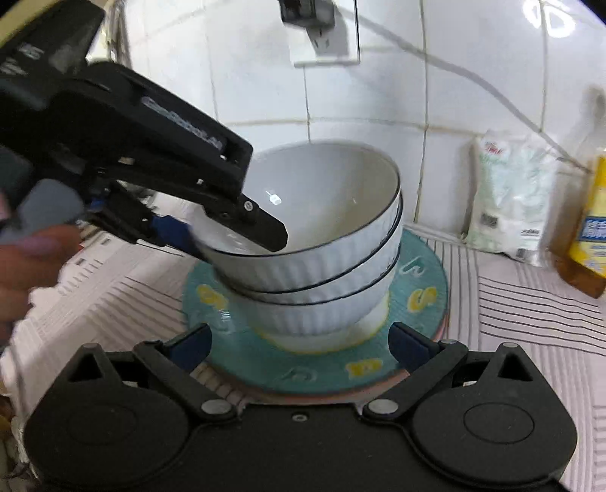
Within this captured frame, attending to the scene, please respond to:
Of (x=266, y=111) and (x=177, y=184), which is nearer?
(x=177, y=184)

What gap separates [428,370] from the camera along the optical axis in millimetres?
70

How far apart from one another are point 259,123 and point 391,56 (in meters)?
0.205

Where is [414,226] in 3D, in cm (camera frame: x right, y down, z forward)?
(13.7, -4.1, 30.8)

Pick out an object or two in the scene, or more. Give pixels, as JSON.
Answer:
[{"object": "top white ribbed ceramic bowl", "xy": [326, 212]}]

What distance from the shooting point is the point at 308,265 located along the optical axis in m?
0.117

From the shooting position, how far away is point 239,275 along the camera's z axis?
12.9cm

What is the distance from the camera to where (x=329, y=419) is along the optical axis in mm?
54

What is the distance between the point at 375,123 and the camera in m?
0.304

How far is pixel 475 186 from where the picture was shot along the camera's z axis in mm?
288

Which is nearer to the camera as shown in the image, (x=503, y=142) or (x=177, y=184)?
(x=177, y=184)

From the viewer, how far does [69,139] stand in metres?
0.078

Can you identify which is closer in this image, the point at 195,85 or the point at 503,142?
the point at 503,142

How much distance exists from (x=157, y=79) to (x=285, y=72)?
10.17 inches

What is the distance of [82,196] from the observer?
0.128 m

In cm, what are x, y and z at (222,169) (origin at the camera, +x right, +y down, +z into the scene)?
(-3.0, -3.7, 10.6)

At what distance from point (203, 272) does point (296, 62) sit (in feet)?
0.925
